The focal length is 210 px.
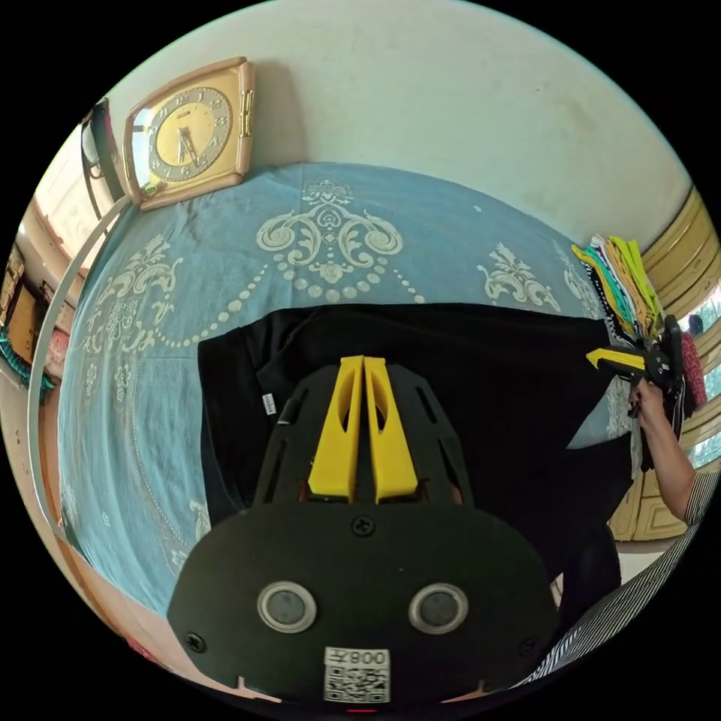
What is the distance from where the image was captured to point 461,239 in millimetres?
460

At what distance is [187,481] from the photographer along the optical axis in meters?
0.222

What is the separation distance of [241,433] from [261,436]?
0.091 feet

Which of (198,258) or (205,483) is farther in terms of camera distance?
(198,258)

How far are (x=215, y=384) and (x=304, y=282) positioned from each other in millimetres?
227

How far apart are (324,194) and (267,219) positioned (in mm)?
172

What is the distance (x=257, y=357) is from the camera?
271mm

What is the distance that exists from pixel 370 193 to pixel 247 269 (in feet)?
1.312

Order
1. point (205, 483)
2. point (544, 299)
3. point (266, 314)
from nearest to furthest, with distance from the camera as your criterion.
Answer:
1. point (205, 483)
2. point (266, 314)
3. point (544, 299)

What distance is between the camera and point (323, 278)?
36.3 cm

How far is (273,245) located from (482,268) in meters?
0.484

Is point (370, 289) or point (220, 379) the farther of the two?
point (370, 289)

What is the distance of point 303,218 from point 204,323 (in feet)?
1.050

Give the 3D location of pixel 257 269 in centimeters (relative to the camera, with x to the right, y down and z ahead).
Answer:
(-20.0, -18.4, 35.2)

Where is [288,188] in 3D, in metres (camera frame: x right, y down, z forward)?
(-0.206, -0.493, 0.443)

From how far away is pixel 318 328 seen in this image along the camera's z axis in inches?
11.63

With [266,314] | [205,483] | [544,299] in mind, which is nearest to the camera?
[205,483]

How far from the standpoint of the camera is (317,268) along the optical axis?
0.368m

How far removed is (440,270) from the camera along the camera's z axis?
41.1cm

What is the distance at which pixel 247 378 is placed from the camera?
258mm

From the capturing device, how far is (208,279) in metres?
0.332

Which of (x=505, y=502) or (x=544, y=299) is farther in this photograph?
(x=544, y=299)

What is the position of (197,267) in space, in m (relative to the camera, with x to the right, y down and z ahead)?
(-0.352, -0.208, 0.337)
